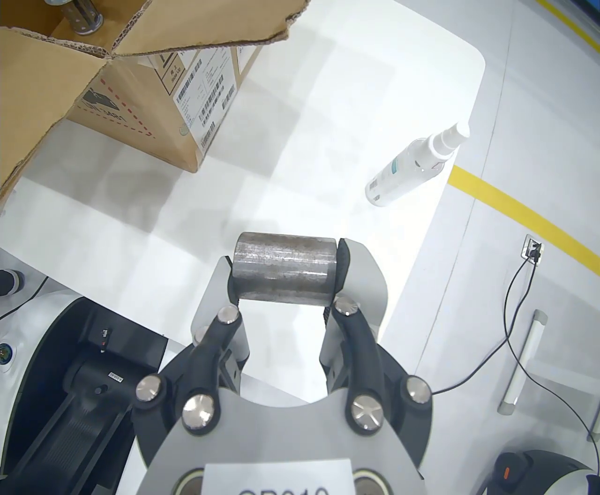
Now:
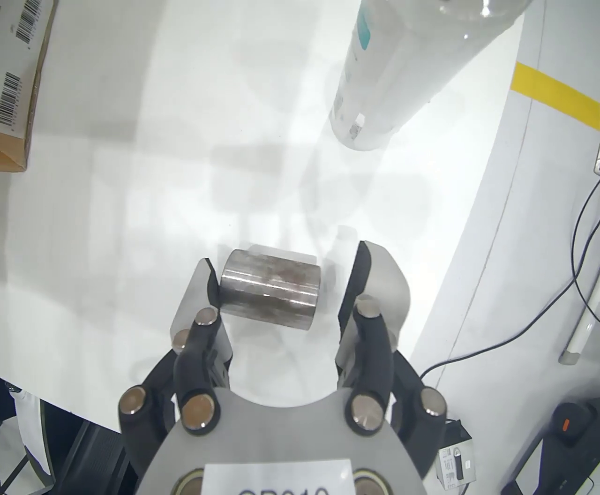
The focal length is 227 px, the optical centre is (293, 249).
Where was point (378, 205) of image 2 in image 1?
[382, 232]
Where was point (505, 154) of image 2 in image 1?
[452, 232]
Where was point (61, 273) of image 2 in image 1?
[201, 236]
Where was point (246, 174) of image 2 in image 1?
[322, 206]
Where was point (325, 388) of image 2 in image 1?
hidden
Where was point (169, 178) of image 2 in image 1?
[283, 199]
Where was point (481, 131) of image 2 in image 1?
[428, 207]
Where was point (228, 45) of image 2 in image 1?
[324, 148]
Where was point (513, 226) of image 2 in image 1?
[458, 287]
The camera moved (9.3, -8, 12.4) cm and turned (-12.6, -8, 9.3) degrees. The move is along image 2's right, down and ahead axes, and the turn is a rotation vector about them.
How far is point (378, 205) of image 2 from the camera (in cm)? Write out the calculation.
Match in image 1: (382, 232)
Lens distortion: small
With the camera's turn undone = (382, 232) rotated by (12.6, 8, -9.3) degrees = (418, 158)
Shift in y = 158 - 205 = -47 px
Pixels from centre = 158 - 249 = -91 px
Depth = (focal length * move down - pixels from centre * move ahead) / shift = (227 * (-8) - (-91) * 12.4) / (-47) = (-1816 - (-1128.4)) / (-47) = -687.6 / (-47) = 14.6 cm
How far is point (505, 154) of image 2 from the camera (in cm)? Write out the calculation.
Match in image 1: (452, 232)
Lens distortion: too large to triangulate
Depth: about 65.0 cm
